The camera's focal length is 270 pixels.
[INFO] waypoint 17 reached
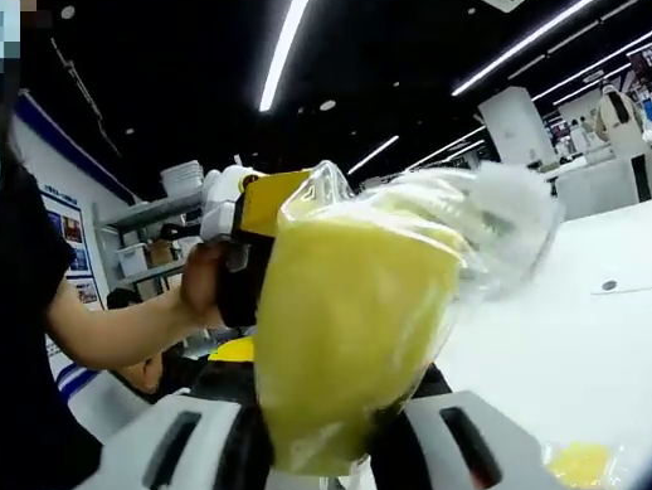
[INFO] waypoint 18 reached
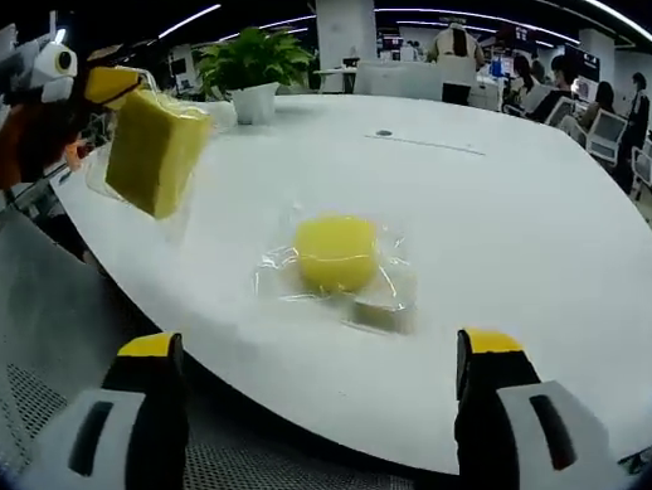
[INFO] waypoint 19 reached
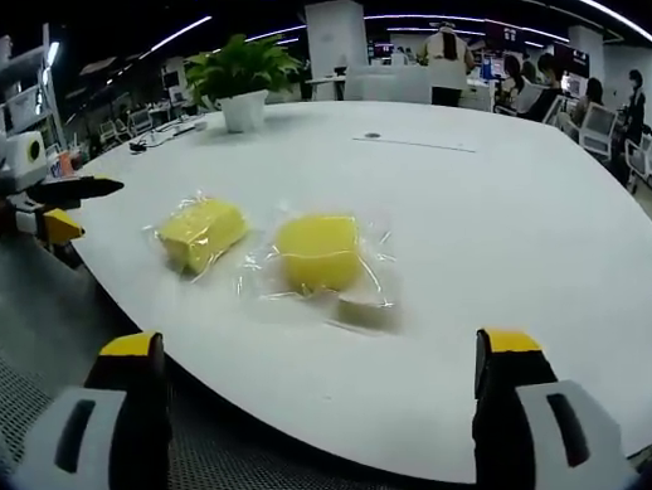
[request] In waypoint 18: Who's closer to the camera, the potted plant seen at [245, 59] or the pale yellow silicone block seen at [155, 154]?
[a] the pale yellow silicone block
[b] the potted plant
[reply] [a] the pale yellow silicone block
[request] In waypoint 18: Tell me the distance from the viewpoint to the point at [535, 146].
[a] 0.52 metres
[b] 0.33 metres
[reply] [a] 0.52 metres
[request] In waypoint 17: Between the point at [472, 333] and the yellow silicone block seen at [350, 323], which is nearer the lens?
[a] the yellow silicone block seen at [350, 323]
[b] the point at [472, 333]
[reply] [a] the yellow silicone block seen at [350, 323]
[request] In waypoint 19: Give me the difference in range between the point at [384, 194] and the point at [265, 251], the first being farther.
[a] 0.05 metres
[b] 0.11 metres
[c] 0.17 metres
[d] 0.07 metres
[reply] [d] 0.07 metres
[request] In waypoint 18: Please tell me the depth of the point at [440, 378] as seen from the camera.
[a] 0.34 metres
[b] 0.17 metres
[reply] [b] 0.17 metres
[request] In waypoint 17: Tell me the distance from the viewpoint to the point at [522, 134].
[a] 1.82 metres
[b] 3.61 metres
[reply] [b] 3.61 metres
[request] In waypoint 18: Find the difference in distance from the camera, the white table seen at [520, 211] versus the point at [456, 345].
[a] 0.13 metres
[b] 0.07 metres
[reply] [a] 0.13 metres
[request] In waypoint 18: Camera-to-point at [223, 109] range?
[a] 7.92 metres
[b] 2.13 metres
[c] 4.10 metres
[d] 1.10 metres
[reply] [d] 1.10 metres
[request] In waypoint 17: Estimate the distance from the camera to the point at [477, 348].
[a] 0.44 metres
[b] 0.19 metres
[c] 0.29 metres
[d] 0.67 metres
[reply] [a] 0.44 metres
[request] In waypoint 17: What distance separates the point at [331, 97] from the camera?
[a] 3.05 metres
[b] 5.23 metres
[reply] [a] 3.05 metres
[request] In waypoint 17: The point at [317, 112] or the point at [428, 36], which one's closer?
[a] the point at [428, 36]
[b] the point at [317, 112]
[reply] [a] the point at [428, 36]
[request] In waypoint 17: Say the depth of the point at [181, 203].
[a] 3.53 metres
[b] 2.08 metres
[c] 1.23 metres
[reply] [b] 2.08 metres
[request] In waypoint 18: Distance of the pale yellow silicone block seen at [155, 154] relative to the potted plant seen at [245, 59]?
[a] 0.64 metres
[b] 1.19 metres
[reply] [a] 0.64 metres
